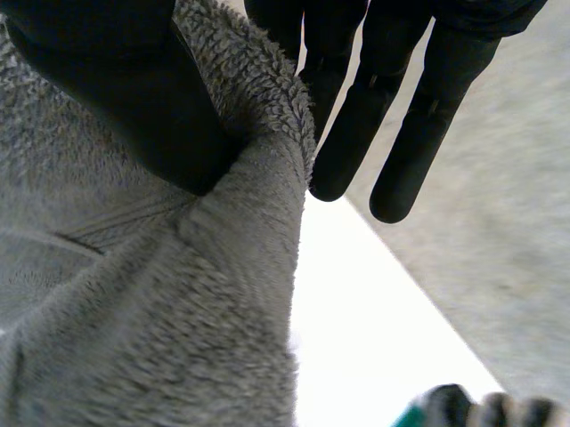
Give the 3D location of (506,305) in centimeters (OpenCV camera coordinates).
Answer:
(34.1, 14.5, 52.9)

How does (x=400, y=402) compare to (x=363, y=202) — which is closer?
(x=400, y=402)

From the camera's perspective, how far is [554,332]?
0.495m

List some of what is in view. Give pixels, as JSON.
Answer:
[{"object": "grey towel", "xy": [179, 311]}]

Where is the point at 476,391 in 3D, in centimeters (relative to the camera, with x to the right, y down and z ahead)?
(29.0, 27.0, 51.6)

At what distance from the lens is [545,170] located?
1.563 ft

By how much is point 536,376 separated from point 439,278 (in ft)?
0.617

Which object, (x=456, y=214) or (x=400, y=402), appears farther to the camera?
(x=456, y=214)

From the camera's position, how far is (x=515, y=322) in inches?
20.64

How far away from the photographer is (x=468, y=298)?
1.844ft

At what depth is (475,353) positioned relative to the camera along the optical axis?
0.565 metres

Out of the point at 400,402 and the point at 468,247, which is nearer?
the point at 400,402

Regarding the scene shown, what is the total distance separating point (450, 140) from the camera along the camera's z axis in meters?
0.548

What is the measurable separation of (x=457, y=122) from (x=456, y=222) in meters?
0.158

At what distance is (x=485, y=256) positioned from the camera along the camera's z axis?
21.20 inches

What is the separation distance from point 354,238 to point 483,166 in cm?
22.5

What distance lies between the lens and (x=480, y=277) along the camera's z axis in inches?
21.52

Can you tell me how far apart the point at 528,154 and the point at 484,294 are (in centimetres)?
22.0
